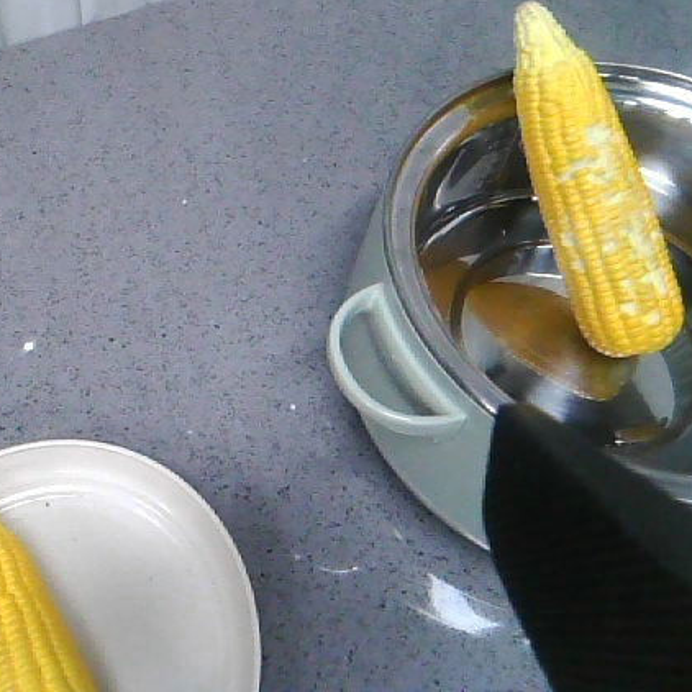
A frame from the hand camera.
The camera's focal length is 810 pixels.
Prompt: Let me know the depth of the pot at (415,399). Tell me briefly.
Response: It's roughly 34.8 cm from the lens.

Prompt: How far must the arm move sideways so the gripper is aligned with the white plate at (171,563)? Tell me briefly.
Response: For the white plate at (171,563): 2.5 cm to the left.

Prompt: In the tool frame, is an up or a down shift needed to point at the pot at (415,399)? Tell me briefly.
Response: Shift down.

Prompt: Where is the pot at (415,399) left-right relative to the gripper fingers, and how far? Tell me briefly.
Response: 8.2 cm to the right or so.

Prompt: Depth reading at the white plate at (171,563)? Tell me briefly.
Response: 38.3 cm or so.

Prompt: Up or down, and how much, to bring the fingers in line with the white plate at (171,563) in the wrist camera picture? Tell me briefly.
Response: I'd say 20.0 cm down.

